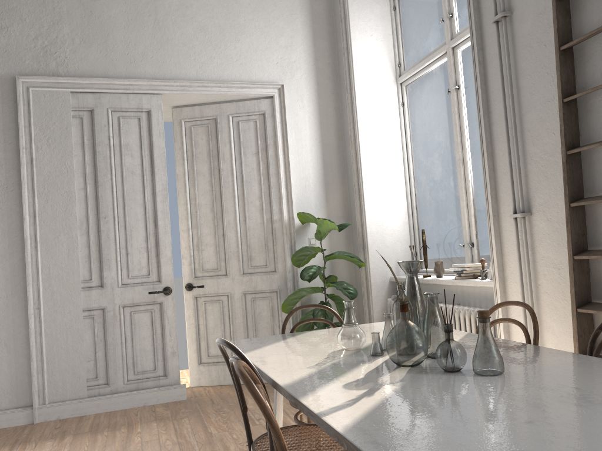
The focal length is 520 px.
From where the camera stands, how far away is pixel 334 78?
5.39 m

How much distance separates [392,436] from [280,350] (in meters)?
1.27

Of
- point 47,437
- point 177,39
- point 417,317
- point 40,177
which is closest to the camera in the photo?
point 417,317

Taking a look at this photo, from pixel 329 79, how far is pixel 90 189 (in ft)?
8.47

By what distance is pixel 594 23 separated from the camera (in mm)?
2473

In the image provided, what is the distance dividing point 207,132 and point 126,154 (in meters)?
0.87

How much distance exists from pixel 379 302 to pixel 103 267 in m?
2.54

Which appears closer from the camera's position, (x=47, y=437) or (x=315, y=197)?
(x=47, y=437)

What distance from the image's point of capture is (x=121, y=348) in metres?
4.61

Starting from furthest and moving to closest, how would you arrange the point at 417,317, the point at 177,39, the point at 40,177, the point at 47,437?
the point at 177,39, the point at 40,177, the point at 47,437, the point at 417,317

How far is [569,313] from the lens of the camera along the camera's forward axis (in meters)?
2.72

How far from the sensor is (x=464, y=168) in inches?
169

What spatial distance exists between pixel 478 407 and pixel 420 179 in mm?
3750

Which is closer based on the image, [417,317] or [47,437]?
[417,317]

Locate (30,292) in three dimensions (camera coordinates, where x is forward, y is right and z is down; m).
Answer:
(4.37, -2.27, 0.53)

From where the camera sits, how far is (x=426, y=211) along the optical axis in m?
4.90

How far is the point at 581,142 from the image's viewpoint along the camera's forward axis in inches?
102

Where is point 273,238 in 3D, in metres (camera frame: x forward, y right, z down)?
(5.15, -0.27, 0.09)

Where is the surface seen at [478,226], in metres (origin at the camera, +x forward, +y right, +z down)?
(4.19, 1.42, -0.03)

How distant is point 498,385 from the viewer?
1605mm

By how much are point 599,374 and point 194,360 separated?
4129 mm

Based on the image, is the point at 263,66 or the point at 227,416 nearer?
the point at 227,416

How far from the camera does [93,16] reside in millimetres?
4702
